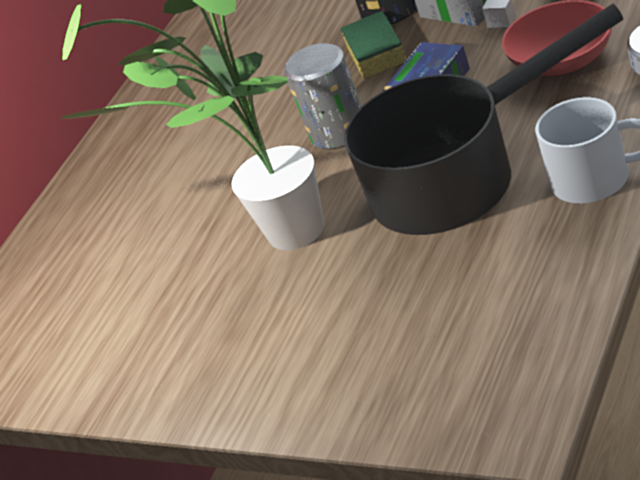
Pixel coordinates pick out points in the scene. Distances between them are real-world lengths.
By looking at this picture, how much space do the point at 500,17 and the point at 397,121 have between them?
267 millimetres

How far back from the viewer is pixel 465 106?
1.73 meters

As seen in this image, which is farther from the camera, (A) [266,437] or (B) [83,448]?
(B) [83,448]

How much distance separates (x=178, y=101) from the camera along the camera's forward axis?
204.3 cm

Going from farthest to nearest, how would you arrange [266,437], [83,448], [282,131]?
[282,131], [83,448], [266,437]

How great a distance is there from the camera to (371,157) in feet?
5.72

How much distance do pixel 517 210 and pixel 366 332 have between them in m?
0.22

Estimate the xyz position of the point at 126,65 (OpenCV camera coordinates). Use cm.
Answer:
(-20.0, -18.1, 157.0)

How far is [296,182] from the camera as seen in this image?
1660 millimetres

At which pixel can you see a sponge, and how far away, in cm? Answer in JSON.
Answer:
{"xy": [373, 44], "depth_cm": 193.7}

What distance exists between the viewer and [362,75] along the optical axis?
1.94 metres

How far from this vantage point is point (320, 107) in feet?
5.90

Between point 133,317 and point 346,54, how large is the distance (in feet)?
1.66

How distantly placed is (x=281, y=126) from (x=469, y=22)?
0.922 ft

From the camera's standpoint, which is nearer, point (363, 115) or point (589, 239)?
point (589, 239)

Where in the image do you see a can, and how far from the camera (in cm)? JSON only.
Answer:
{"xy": [323, 93], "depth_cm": 178.8}

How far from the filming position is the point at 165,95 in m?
2.07

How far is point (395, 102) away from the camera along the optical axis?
5.706 ft

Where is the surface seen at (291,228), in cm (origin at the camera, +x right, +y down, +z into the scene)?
(-3.2, -1.3, 168.8)
